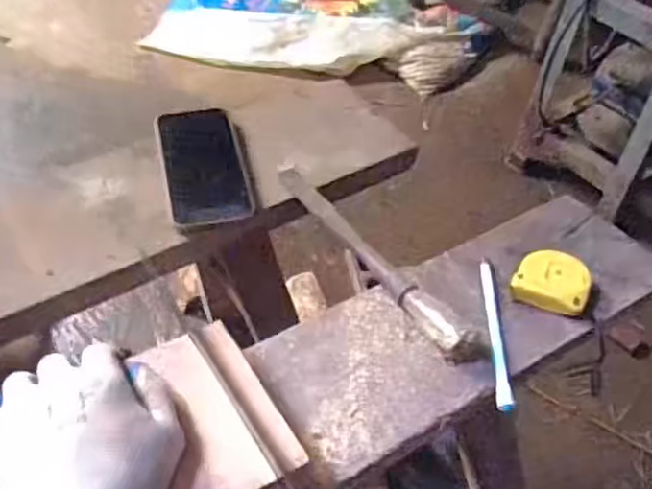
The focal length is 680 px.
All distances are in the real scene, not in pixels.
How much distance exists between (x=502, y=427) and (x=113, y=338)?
631 mm

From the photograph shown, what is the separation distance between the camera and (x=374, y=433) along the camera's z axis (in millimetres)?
475

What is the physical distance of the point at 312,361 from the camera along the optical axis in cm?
52.1

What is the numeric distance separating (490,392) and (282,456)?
0.170 metres

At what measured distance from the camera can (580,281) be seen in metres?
0.556

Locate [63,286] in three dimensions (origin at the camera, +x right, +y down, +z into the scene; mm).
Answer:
(-219, 35, 576)

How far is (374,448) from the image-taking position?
469 millimetres

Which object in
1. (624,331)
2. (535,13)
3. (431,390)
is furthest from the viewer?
(535,13)

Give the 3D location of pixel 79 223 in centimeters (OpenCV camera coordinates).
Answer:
(-21.5, -1.7, 60.4)

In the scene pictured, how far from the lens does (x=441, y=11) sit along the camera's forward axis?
1.602 m

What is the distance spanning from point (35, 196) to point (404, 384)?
1.252ft

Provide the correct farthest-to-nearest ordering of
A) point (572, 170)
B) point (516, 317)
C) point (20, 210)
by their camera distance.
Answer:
1. point (572, 170)
2. point (20, 210)
3. point (516, 317)

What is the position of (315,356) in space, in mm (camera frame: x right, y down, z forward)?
(-8, 87, 524)

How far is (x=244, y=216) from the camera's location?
2.043ft

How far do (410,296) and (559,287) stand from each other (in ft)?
0.406

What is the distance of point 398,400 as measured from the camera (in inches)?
19.49

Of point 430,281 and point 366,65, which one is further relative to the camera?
point 366,65

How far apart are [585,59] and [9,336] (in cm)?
115.2

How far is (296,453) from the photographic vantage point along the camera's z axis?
1.401ft

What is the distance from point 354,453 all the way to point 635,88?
1.070m

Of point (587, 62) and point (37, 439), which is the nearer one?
point (37, 439)

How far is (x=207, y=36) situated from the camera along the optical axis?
167.9 centimetres

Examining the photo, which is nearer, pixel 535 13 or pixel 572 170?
pixel 572 170
